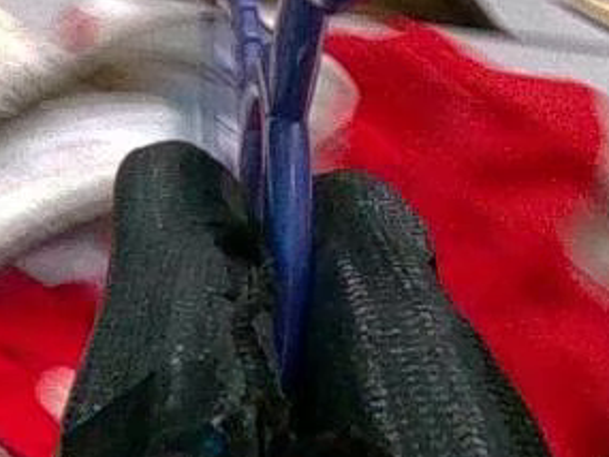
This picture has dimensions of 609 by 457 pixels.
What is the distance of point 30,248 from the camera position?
0.267 m

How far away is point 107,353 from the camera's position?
6.5 cm

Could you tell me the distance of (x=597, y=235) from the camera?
34.0 centimetres

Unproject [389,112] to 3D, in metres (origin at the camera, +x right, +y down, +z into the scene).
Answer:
(0.033, -0.045, 0.341)

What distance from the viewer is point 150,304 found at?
0.219ft

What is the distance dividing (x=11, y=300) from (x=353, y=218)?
0.204 m

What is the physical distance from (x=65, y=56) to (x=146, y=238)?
23.3cm

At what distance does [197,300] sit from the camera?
0.066 m

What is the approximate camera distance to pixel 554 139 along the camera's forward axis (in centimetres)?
34.2

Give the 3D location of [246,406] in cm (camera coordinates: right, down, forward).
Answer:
(-0.4, 1.2, 6.1)

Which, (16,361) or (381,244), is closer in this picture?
(381,244)

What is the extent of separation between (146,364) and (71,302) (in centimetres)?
21.0

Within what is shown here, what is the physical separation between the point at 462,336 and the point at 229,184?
0.027 m

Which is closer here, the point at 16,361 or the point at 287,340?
the point at 287,340

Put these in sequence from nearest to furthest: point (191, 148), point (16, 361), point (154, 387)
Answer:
point (154, 387) < point (191, 148) < point (16, 361)

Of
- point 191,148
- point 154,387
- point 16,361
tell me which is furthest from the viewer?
point 16,361

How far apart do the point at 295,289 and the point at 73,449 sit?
0.079 feet

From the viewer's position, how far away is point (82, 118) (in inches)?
11.36

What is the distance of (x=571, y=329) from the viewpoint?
268 mm

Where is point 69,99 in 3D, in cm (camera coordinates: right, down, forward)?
(-8.3, -4.5, 29.4)

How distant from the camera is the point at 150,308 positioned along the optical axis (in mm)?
66

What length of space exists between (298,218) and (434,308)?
1.5cm

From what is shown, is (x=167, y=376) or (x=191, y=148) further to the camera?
(x=191, y=148)
